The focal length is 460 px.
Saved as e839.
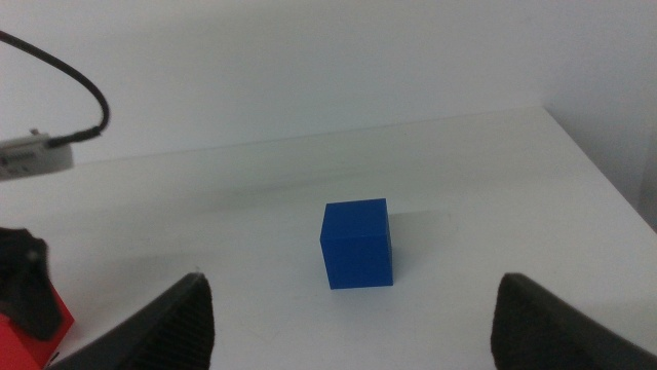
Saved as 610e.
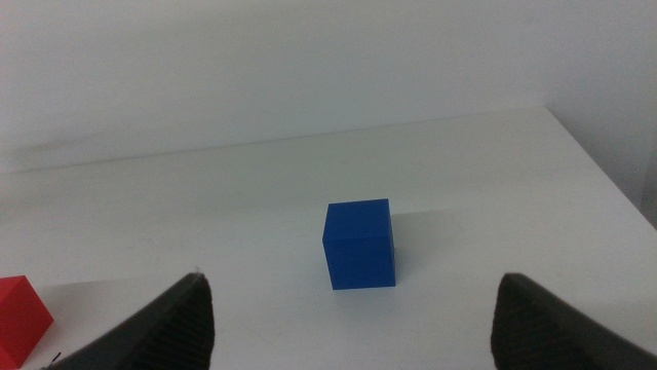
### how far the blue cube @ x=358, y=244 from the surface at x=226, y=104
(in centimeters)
38.0 centimetres.

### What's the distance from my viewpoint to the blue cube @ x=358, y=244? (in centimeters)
33.6 centimetres.

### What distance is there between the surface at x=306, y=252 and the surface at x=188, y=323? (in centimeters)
32.2 centimetres.

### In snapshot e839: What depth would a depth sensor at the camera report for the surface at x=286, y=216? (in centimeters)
47.7 centimetres.

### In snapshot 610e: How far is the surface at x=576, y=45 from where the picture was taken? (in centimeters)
57.1 centimetres.

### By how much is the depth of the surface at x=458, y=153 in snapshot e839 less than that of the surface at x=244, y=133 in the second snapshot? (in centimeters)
12.4 centimetres.

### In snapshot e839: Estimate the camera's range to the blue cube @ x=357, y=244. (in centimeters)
33.4 centimetres.

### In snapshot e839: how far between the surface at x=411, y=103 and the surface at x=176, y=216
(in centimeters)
33.3 centimetres.

